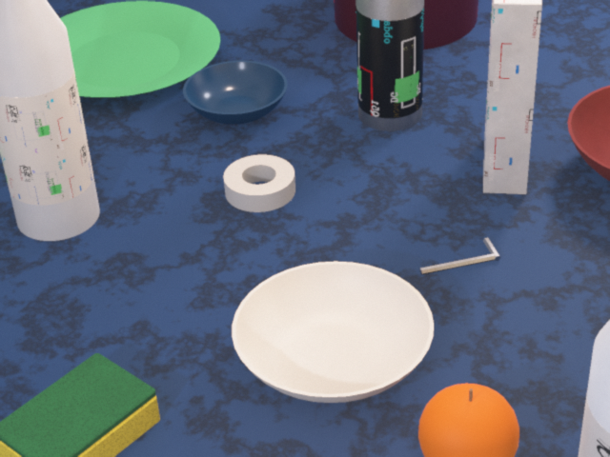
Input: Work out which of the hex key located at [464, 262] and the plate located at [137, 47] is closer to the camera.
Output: The hex key.
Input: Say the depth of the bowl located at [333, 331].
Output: Approximately 96.8 centimetres.
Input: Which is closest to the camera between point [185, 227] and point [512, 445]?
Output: Point [512, 445].
